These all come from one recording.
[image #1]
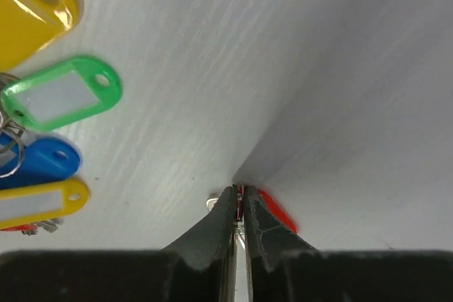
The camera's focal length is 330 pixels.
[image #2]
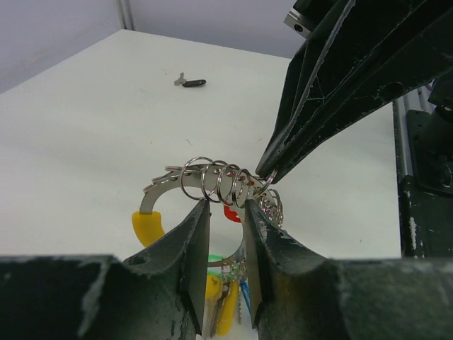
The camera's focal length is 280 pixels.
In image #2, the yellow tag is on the left.
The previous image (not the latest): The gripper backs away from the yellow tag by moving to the right.
